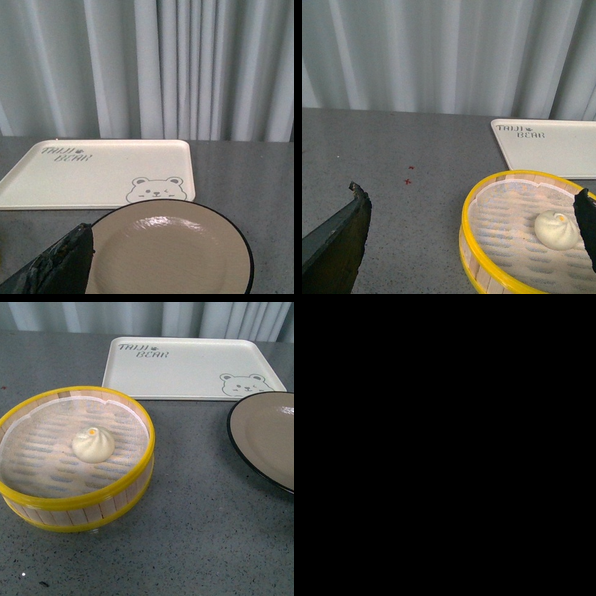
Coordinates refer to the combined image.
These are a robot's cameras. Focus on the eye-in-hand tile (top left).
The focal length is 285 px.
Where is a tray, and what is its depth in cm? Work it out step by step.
Position in the image: (93, 176)
Opposite edges: (5, 175), (191, 173)
Size in the image = √((191 - 5)² + (175 - 173)²) = 186 px
Physical size ≈ 38.2 cm
Distance = focal length · physical size / size in the image = 285 · 38.2 / 186 = 58.5 cm
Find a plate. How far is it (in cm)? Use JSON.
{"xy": [165, 268], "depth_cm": 37.0}
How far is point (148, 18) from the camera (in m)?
0.597
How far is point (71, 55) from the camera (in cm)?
66.9
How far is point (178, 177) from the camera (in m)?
0.593
